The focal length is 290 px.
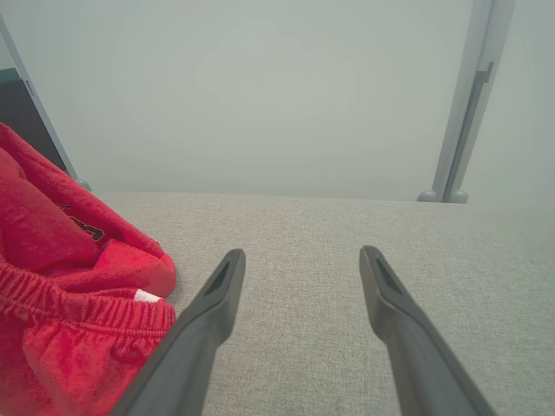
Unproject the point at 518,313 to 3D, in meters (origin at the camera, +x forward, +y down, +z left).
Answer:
(0.203, 0.083, -0.191)

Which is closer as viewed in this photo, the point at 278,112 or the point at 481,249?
the point at 481,249

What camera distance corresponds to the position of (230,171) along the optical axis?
72.9 centimetres

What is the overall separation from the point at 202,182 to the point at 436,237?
0.603 metres

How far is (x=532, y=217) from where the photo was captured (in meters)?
0.323

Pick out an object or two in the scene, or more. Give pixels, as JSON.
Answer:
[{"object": "garment", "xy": [16, 260]}]

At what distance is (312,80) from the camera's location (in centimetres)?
58.5

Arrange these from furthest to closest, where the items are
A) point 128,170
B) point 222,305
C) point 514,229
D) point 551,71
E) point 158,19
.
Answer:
1. point 128,170
2. point 158,19
3. point 551,71
4. point 514,229
5. point 222,305

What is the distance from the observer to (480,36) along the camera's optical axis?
1.603ft

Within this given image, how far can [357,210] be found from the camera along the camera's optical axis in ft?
1.184

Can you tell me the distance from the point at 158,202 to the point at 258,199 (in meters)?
0.143

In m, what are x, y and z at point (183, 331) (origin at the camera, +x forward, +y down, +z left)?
(0.071, 0.031, 0.024)

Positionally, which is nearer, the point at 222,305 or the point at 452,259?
the point at 222,305

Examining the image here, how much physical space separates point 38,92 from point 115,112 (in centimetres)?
20.4

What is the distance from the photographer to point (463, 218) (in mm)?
331

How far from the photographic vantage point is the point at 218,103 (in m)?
0.651

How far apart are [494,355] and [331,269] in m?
0.137

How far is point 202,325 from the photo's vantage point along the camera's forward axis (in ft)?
0.244
